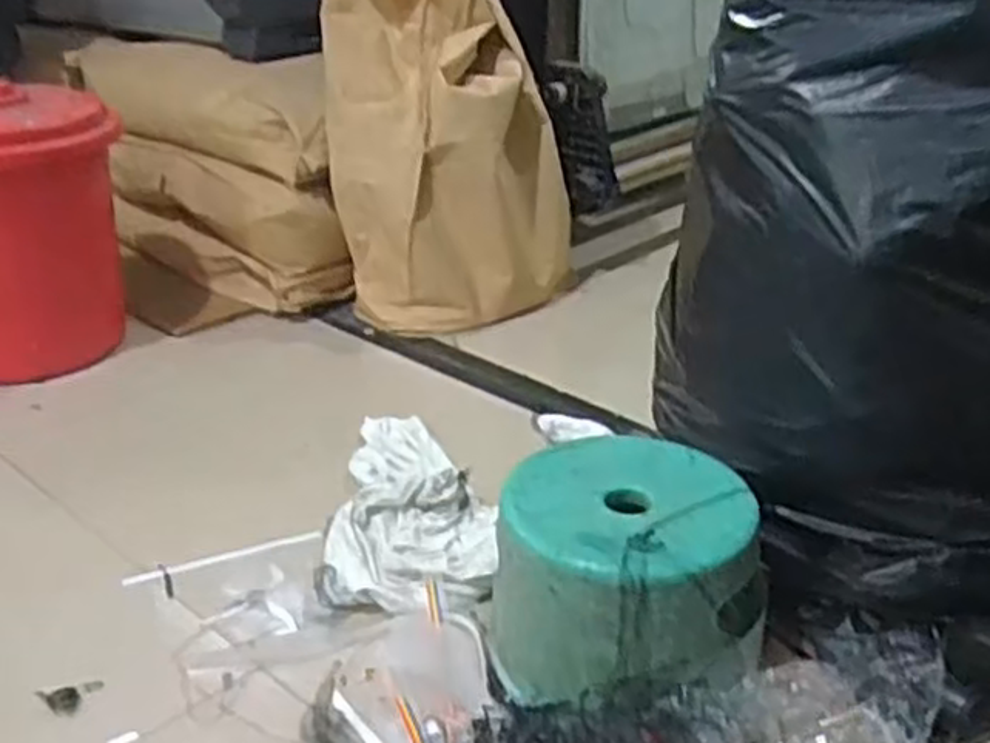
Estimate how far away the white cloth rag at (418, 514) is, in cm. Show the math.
Edge pixels: (406, 417), (406, 612)
Real size ≈ 22.6 cm
Size in pixels = 612 − 417 = 195 px
Focal length ≈ 1060 px
Depth = focal length × real size ÷ size in pixels = 1060 × 22.6 ÷ 195 = 122.9 cm
